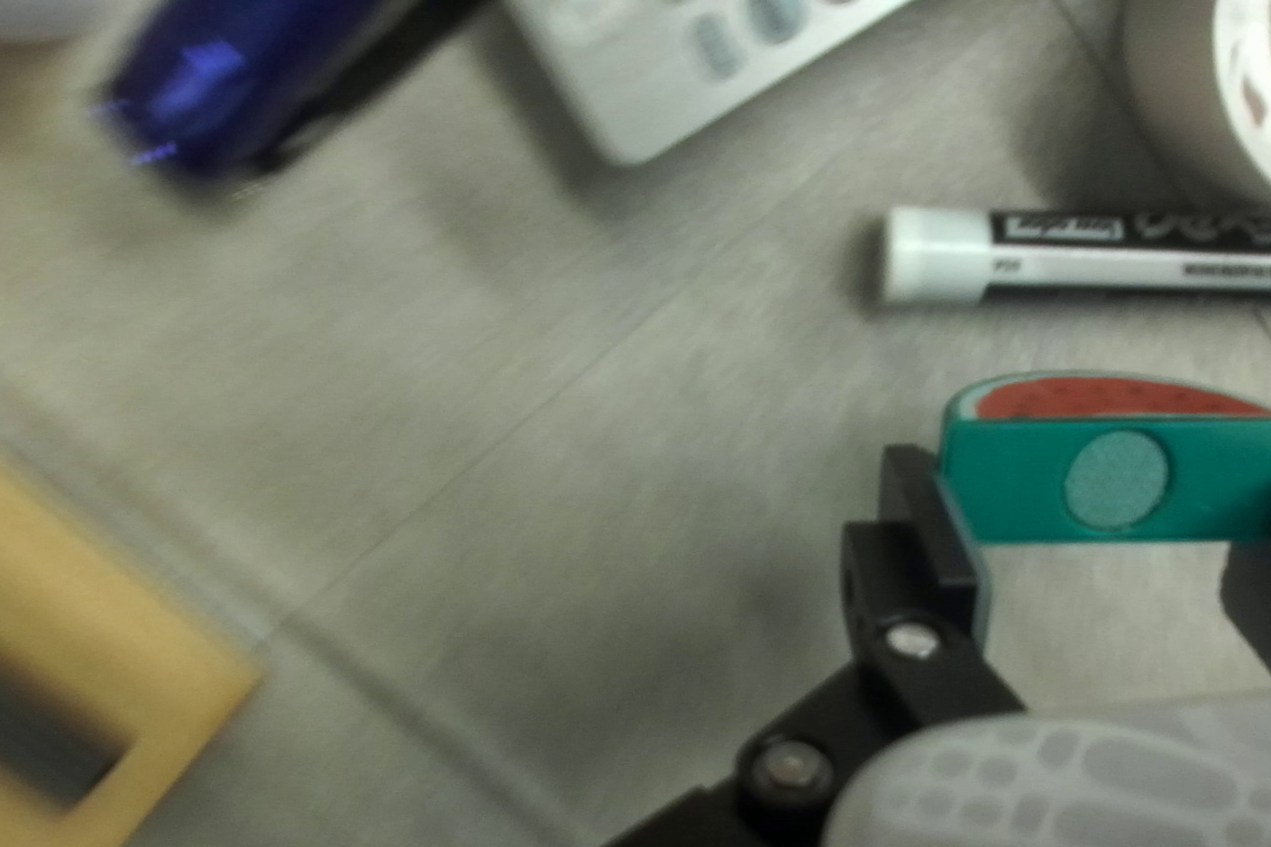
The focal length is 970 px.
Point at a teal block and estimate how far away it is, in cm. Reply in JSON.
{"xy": [1148, 478], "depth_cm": 14.3}
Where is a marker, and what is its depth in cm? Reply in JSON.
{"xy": [968, 255], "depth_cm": 16.7}
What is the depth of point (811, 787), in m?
0.099
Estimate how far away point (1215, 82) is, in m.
0.132
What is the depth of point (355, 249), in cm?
18.0
